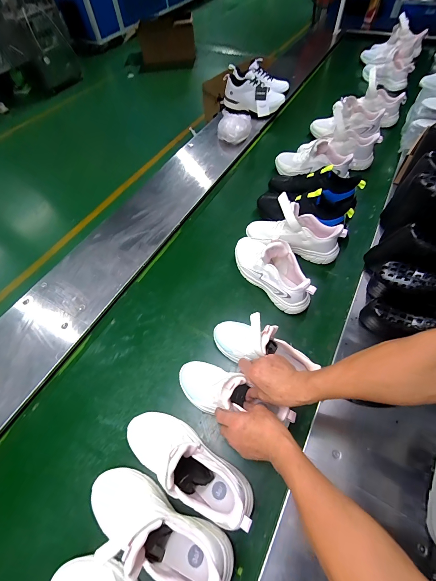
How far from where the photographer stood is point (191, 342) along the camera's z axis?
2.172ft

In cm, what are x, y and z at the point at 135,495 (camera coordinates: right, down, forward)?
(-14.6, 36.6, 46.2)

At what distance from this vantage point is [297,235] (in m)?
0.73

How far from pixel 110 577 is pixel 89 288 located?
0.60 m

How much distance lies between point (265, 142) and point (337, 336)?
99.7 centimetres

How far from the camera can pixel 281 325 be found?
0.68m

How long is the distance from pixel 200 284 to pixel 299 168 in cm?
59.4

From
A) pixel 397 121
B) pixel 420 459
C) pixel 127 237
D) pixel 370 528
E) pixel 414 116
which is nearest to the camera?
pixel 370 528

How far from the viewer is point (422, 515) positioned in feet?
1.45

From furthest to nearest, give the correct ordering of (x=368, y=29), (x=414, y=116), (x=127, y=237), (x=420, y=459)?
(x=368, y=29) > (x=414, y=116) > (x=127, y=237) > (x=420, y=459)

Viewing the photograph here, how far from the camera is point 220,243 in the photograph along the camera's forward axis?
2.764ft

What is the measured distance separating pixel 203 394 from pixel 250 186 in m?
0.81

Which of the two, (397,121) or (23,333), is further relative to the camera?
(397,121)

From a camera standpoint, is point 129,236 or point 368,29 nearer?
point 129,236

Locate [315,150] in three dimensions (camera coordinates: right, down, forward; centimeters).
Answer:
(34.0, -48.8, 90.5)

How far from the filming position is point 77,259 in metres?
0.79

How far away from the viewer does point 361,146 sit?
94.6cm

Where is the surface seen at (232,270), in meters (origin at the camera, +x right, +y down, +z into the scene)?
(0.045, -0.061, 0.788)

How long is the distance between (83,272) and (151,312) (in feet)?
0.79

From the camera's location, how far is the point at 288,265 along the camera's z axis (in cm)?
69.6

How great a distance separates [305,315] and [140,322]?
443 millimetres

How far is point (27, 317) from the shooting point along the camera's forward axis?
69.3cm

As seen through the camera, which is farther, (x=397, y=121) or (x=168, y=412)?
(x=397, y=121)
